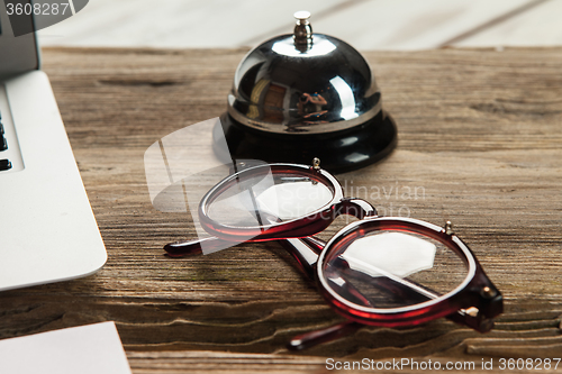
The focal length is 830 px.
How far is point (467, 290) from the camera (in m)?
0.275
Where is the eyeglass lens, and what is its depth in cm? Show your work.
Position in the image: (392, 270)
Edges: (322, 272), (467, 267)
Span in pixels = sqrt((467 - 322)^2 + (272 - 267)^2) = 145 px
True span ≈ 5.2 cm
Depth = focal length * true span / span in pixels = 830 * 5.2 / 145 = 29.8 cm
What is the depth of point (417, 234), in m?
0.307
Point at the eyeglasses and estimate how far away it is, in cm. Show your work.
Position in the image: (353, 256)
Edges: (208, 192), (501, 310)
Span in pixels = sqrt((501 - 208)^2 + (310 - 192)^2) = 316 px
True span ≈ 11.6 cm
Depth = focal length * true span / span in pixels = 830 * 11.6 / 316 = 30.5 cm
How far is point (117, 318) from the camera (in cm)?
29.8
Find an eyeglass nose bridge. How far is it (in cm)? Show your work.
Position in the image: (355, 208)
Edges: (335, 207), (375, 210)
Span in pixels = sqrt((375 - 335)^2 + (210 - 207)^2) = 40 px
True span ≈ 1.6 cm
Depth = focal length * true span / span in pixels = 830 * 1.6 / 40 = 33.2 cm
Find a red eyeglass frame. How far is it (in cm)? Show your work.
Position in the image: (313, 255)
Edges: (201, 201), (501, 309)
Span in pixels = sqrt((501 - 201)^2 + (309 - 201)^2) = 319 px
True span ≈ 11.6 cm
Depth = focal length * true span / span in pixels = 830 * 11.6 / 319 = 30.2 cm
